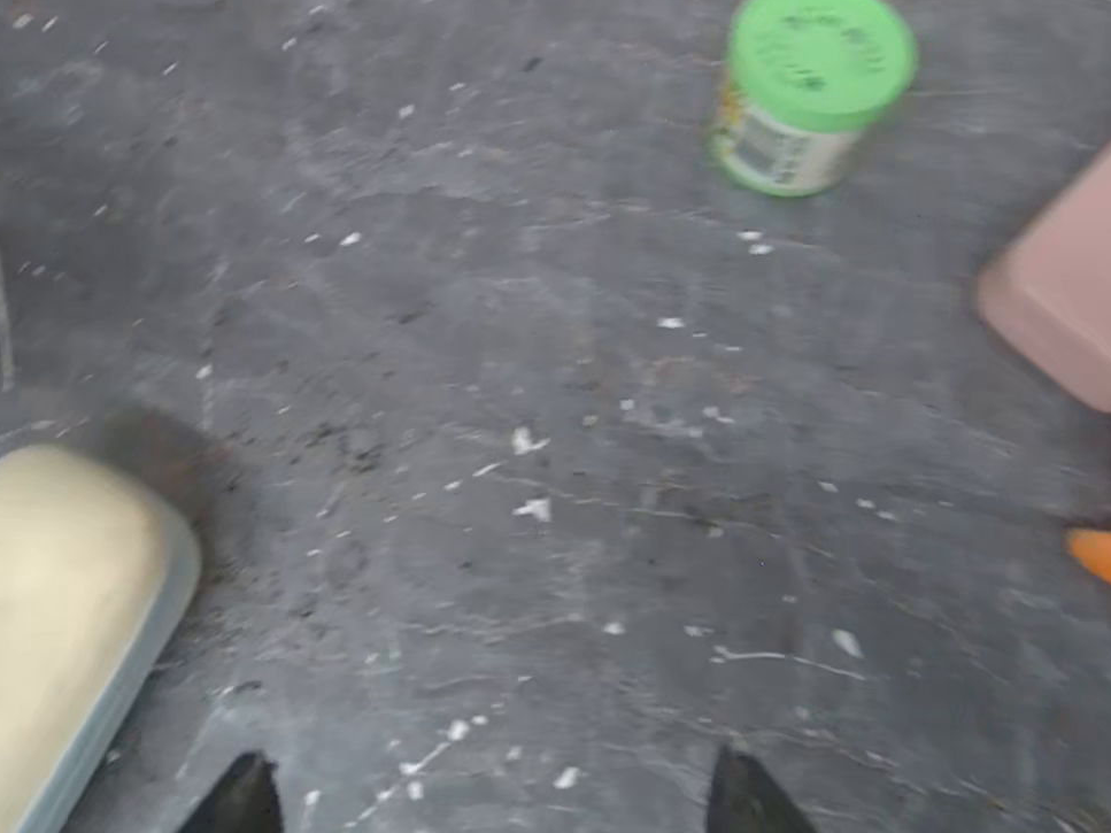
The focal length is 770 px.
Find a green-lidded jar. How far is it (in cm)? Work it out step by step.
Location: (817, 70)
Edges: (725, 72), (891, 104)
Span in the image = sqrt((891 - 725)^2 + (104 - 72)^2) = 169 px
True span ≈ 6.2 cm
Depth = focal length * true span / span in the image = 770 * 6.2 / 169 = 28.2 cm
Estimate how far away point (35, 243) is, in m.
0.326
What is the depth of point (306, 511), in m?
0.277
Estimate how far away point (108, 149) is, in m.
0.347
